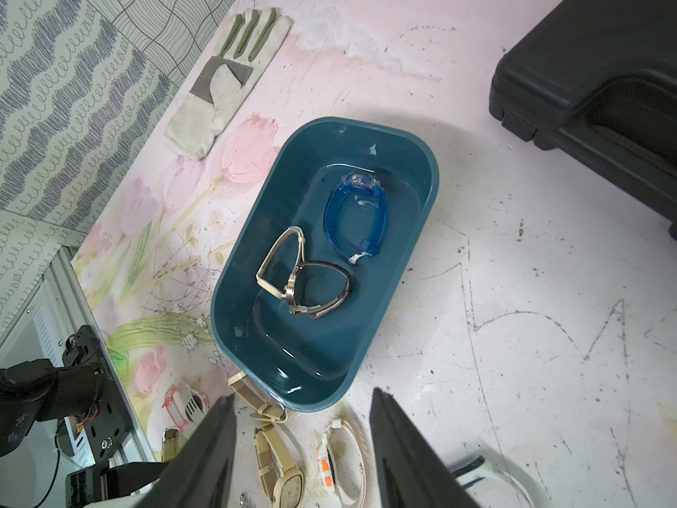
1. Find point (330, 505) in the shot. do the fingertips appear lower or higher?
The fingertips are higher in the shot.
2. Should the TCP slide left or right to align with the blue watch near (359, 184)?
My answer: right.
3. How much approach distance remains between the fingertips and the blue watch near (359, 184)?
0.223 meters in the pointing direction.
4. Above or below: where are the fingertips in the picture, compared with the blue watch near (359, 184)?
In the picture, the fingertips are below the blue watch near (359, 184).
